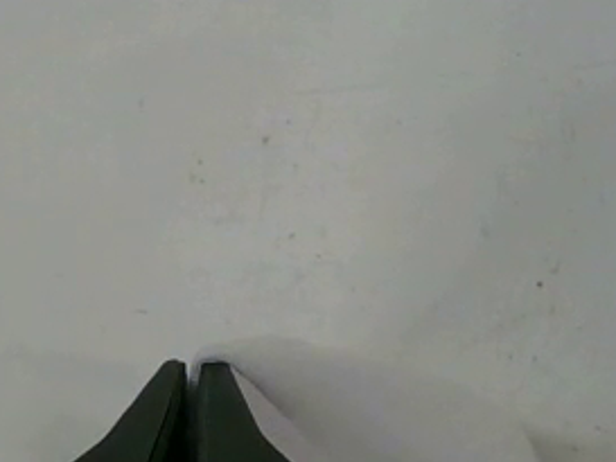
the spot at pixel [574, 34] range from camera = 27.6 cm
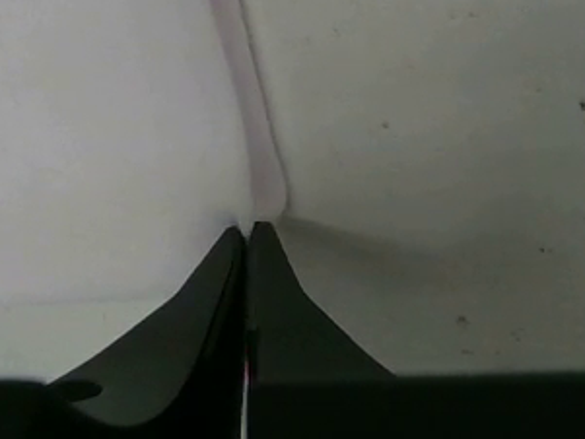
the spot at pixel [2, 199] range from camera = 21.2 cm
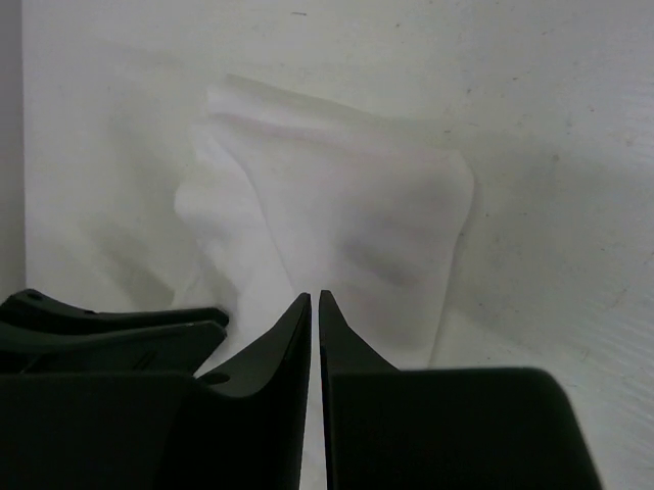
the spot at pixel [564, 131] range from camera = 13.6 cm
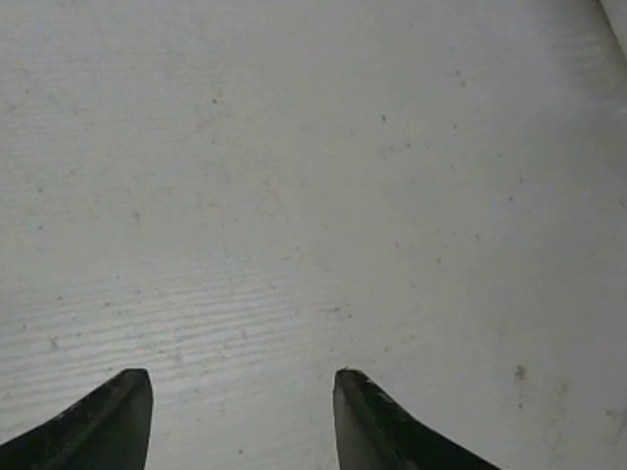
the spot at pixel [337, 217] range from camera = 34.0 cm
